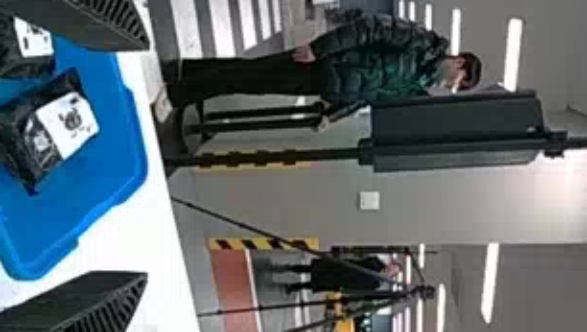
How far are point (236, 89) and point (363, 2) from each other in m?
6.797

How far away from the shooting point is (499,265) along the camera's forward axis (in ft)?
15.386

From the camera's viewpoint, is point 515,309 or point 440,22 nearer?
point 515,309

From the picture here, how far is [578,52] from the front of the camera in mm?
3006

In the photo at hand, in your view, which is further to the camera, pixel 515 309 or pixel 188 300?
pixel 515 309

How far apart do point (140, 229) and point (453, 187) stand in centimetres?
232.3

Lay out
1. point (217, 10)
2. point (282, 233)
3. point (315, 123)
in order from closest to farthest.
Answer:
point (315, 123), point (282, 233), point (217, 10)

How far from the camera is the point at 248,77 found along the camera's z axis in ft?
7.909

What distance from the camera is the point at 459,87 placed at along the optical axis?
2.372 m

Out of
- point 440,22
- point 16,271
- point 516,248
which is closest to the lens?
point 16,271

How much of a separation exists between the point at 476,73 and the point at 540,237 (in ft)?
3.859

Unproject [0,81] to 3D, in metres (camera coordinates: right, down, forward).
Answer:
(-0.291, -0.084, 0.411)

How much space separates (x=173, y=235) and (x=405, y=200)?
2.145 m

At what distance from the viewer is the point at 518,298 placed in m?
4.163

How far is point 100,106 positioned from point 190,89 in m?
2.013

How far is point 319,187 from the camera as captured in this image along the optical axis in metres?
2.752

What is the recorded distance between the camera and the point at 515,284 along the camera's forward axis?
427.4 cm

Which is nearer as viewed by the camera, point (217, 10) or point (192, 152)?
point (192, 152)

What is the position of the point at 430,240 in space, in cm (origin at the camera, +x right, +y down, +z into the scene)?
(92.0, 50.2, 278.1)

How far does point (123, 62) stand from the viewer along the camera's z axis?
64.1cm

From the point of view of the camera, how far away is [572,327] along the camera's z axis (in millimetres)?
3123

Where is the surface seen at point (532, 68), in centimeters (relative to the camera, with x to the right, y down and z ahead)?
(217.9, -89.5, 374.0)

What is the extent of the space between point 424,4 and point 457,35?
2.161m
